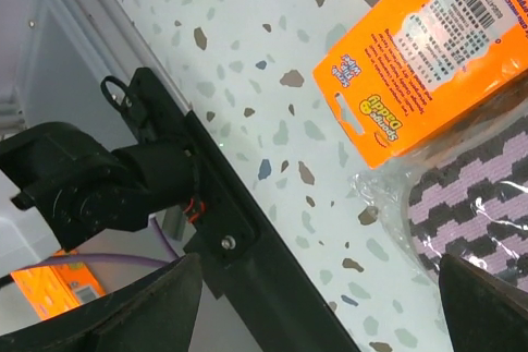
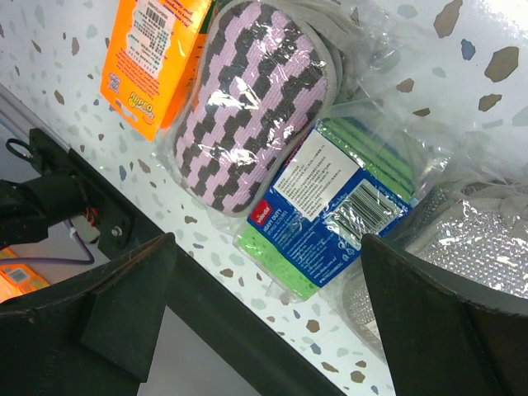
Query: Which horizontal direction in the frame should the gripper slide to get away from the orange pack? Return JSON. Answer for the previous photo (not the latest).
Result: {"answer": "left"}
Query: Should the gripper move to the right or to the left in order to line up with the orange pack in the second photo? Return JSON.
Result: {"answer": "left"}
